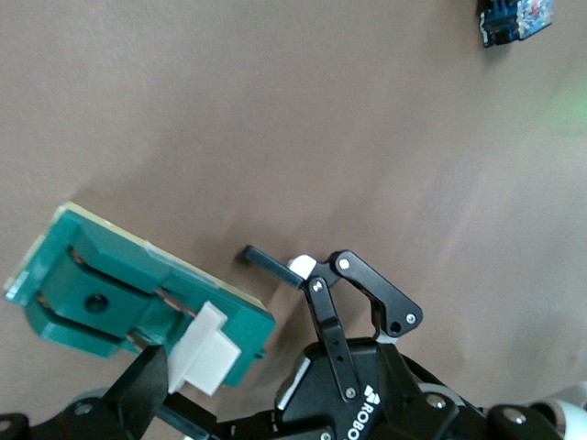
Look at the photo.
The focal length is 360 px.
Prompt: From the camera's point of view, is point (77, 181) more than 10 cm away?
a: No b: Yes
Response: b

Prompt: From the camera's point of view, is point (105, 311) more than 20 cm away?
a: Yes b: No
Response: b

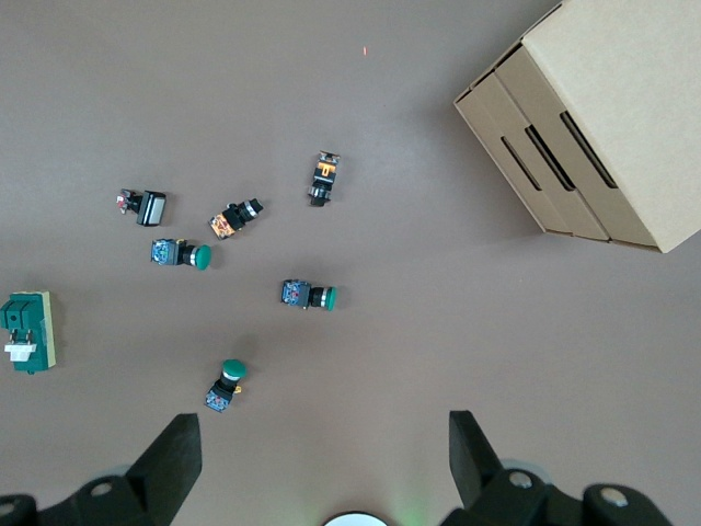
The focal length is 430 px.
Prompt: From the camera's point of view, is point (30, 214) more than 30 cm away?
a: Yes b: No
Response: a

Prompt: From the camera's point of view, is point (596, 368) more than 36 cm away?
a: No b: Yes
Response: b

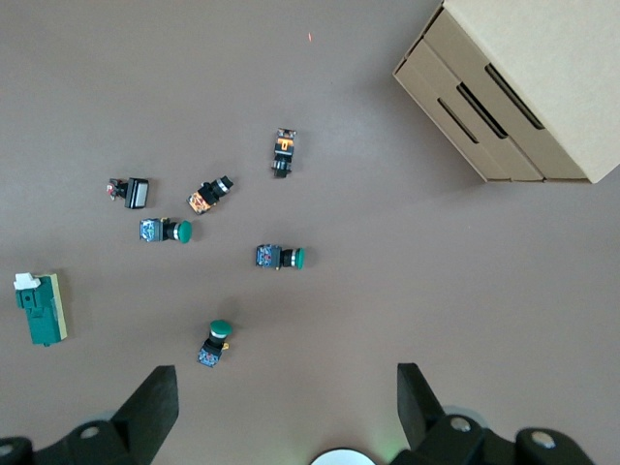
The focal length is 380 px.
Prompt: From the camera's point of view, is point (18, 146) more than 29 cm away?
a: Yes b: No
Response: a

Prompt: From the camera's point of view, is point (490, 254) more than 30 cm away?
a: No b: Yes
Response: b

